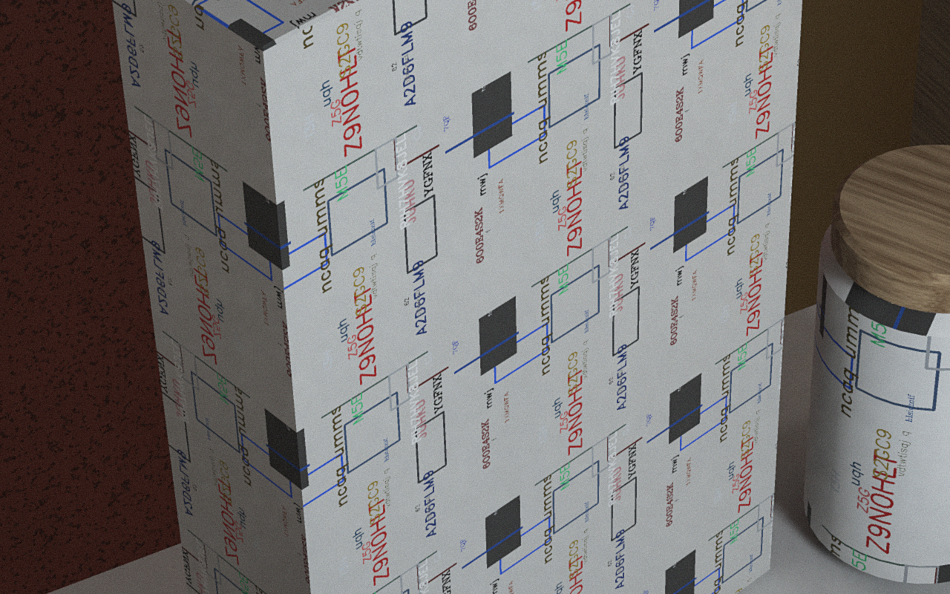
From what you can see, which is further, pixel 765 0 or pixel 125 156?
pixel 125 156

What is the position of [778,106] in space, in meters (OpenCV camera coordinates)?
(0.085, -0.053, 0.818)

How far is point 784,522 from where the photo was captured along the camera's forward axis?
3.153ft

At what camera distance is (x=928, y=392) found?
34.55 inches

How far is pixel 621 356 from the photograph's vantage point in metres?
0.82

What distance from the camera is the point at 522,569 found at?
2.755ft

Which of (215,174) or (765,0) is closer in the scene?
(215,174)

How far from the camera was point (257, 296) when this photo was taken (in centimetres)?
71.6

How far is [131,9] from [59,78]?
42.8 centimetres

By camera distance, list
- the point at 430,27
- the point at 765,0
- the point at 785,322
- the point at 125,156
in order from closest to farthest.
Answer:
the point at 430,27, the point at 765,0, the point at 785,322, the point at 125,156

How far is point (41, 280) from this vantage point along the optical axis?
1170 mm

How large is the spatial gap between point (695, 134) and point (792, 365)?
0.786 feet

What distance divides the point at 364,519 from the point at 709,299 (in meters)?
0.13

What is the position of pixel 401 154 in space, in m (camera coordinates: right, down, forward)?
(-0.018, -0.035, 0.711)

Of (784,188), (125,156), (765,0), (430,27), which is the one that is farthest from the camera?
(125,156)

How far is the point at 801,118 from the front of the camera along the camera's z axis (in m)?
1.77

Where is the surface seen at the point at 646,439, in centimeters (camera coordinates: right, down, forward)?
(5.0, 4.1, 85.3)

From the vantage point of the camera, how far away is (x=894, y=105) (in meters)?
1.87

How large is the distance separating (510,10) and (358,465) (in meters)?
0.13

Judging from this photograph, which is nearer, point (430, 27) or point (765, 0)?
point (430, 27)

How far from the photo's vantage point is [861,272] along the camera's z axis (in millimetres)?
867

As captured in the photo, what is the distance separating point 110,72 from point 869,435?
37.0cm

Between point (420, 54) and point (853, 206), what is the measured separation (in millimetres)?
223
